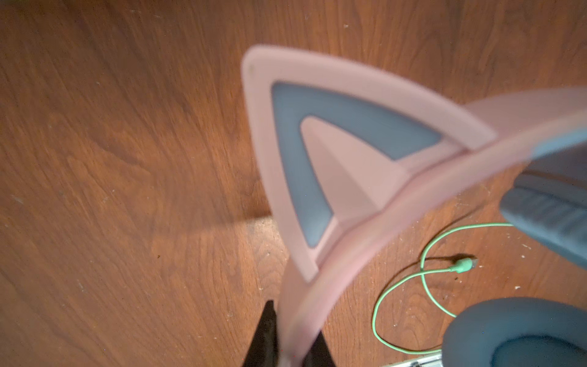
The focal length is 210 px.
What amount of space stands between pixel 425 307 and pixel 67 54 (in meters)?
0.40

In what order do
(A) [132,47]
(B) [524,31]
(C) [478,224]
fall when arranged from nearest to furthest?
(A) [132,47] → (B) [524,31] → (C) [478,224]

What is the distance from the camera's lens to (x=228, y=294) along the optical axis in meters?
0.20

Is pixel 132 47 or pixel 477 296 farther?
pixel 477 296

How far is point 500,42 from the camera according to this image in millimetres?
151

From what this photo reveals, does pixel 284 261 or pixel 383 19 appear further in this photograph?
pixel 284 261

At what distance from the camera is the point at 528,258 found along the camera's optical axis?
25.4 cm

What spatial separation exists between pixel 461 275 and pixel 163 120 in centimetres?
34.4

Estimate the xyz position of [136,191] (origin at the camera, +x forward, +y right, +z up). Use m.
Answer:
(0.153, -0.114, -0.002)

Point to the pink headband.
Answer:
(365,254)

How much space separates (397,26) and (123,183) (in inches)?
8.54

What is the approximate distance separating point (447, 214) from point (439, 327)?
0.592 ft

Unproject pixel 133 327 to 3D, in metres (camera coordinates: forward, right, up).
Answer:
(0.203, -0.154, -0.128)

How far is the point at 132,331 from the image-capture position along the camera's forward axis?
20.5 cm

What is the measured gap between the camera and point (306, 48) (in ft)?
0.44

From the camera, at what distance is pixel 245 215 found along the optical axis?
17.4 cm

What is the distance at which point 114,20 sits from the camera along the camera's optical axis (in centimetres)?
11.6

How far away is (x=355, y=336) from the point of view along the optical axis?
264 mm
